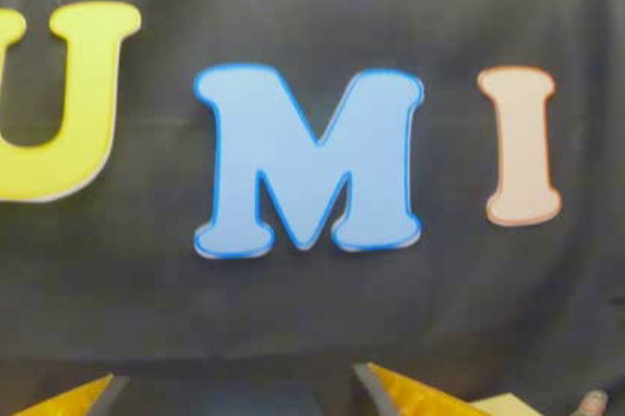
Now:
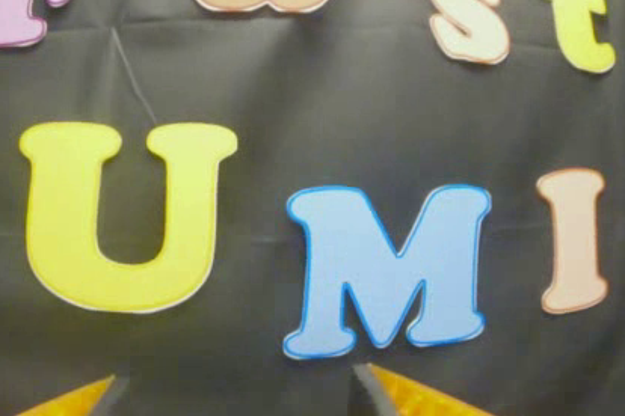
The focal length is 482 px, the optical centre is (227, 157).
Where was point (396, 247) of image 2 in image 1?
[316, 134]
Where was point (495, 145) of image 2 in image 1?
[430, 36]
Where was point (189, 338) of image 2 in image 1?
[96, 234]
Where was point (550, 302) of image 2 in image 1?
[496, 211]
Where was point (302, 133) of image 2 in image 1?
[214, 14]
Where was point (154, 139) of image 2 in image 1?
[57, 20]
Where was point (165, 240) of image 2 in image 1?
[64, 120]
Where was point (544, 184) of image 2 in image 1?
[486, 80]
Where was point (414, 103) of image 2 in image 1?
out of view
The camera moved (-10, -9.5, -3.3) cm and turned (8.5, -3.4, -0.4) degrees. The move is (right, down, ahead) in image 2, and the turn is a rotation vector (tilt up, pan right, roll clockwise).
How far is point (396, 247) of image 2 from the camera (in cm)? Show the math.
In image 1: (316, 134)
Lens distortion: too large to triangulate
Estimated depth ≈ 74.9 cm
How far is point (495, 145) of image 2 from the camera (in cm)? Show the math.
In image 1: (430, 36)
Lens distortion: too large to triangulate
Estimated depth ≈ 78.1 cm
